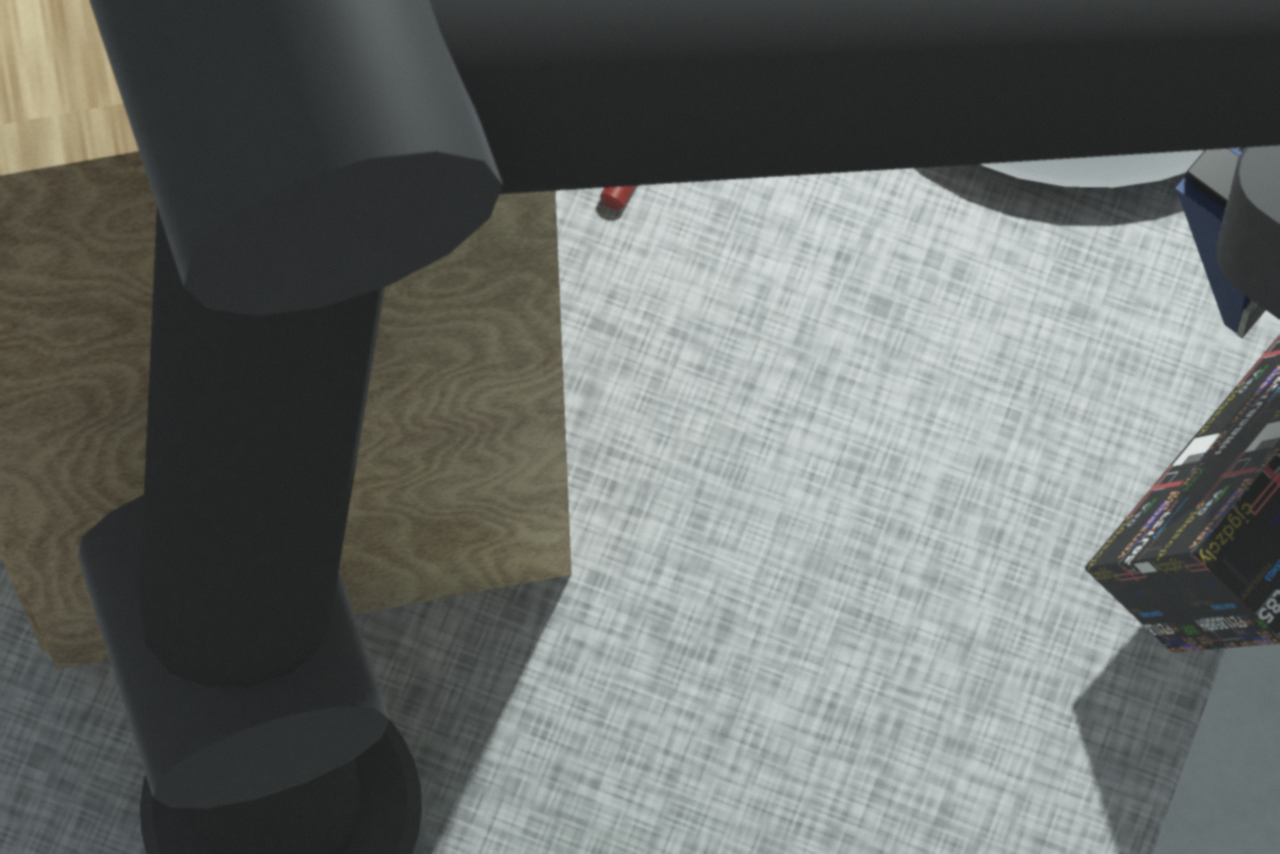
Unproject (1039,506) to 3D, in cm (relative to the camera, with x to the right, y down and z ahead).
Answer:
(12.4, 2.5, 134.4)

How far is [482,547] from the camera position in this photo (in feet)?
4.25

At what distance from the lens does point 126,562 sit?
3.626ft

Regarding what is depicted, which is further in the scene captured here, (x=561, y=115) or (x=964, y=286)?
(x=964, y=286)

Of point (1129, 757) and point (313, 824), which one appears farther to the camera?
point (1129, 757)

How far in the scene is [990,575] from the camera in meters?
1.34

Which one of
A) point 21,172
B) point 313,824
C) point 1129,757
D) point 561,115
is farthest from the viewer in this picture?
point 1129,757

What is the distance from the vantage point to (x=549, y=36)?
0.84 metres

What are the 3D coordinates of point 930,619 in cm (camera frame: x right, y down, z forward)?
(8.9, 5.9, 133.2)

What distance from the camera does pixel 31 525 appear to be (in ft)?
3.95

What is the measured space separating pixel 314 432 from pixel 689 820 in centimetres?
39.4

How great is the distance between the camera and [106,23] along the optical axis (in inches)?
32.73

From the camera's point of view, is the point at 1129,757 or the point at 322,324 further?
the point at 1129,757

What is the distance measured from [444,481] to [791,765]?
0.509 ft

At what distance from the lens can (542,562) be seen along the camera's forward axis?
1320mm

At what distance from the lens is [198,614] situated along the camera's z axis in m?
1.05

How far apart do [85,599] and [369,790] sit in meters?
0.10

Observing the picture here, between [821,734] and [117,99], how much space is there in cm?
40.3

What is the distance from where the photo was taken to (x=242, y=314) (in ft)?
2.88

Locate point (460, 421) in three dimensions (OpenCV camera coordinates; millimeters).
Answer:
(-49, -2, 1194)

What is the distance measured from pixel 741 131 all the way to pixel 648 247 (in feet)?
1.64

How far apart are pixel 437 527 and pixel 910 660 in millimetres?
158

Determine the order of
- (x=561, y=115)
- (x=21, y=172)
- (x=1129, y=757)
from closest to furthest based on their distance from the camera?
1. (x=561, y=115)
2. (x=21, y=172)
3. (x=1129, y=757)
